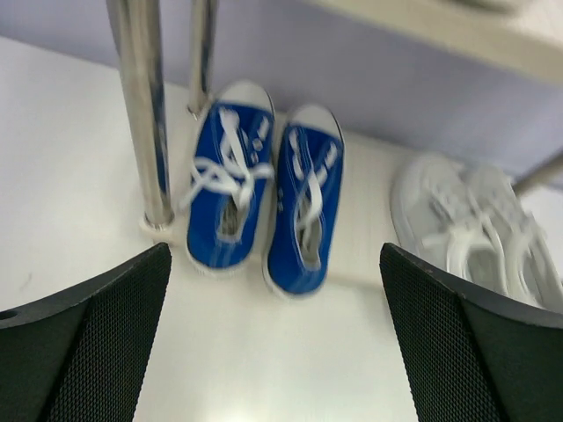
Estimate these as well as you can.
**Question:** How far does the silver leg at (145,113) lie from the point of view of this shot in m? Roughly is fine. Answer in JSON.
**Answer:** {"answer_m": 0.22}

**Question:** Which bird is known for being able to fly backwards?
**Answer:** The hummingbird can fly backwards.

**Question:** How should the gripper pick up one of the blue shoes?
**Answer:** Grip it gently by its sides and lift it clear of the metal post and the other shoe.

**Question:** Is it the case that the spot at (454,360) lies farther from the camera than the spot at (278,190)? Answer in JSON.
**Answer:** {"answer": false}

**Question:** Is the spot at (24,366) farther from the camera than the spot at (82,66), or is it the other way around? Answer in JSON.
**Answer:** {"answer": "spot at (82,66)"}

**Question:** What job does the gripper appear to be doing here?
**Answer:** Handling shoes on a rack

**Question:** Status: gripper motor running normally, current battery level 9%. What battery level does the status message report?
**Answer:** The battery level is 9%.

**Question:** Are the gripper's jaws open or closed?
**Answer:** Open

